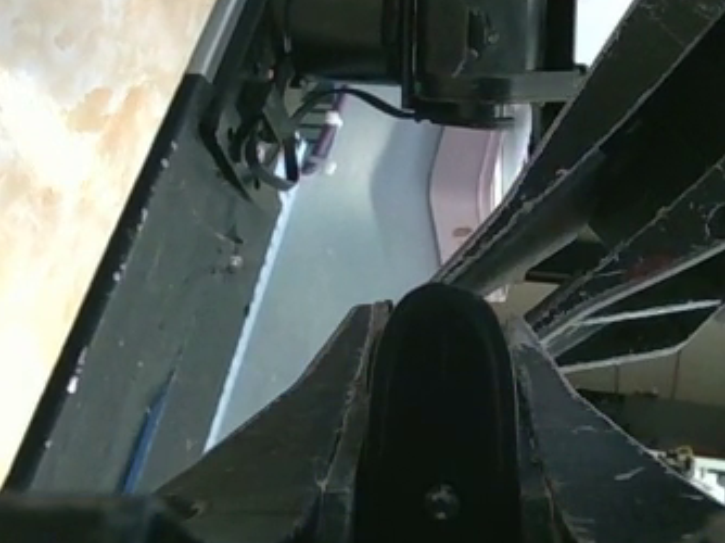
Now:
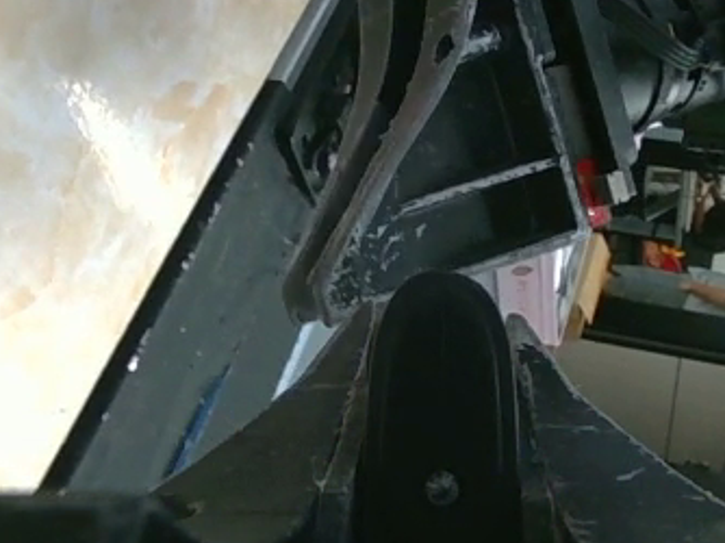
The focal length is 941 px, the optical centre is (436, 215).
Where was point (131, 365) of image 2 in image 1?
[70, 388]
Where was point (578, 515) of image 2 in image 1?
on the gripper
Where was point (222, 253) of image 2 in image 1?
[154, 258]
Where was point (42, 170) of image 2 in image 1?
out of view
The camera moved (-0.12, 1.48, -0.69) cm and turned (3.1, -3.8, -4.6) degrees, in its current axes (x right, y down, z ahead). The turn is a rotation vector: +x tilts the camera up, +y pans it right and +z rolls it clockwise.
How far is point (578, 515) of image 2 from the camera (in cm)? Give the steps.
Match in image 1: it moves with the camera, so can't triangulate
Depth by eye: about 7.6 cm
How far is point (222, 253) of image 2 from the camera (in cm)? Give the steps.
Match in image 1: (154, 258)
Lens distortion: small
Corrected for the turn = (154, 258) rotated by (-3.1, 3.8, 4.6) degrees = (215, 288)
Parallax in y = 288 - 253 = 35 px
Pixels from centre = 288 - 215 = 73 px
Depth = (focal length * move down - pixels from centre * move ahead) / parallax = (941 * 1.48 - 73 * (-0.69)) / 35 = (1392.68 - (-50.37)) / 35 = 1443.05 / 35 = 41.2 cm
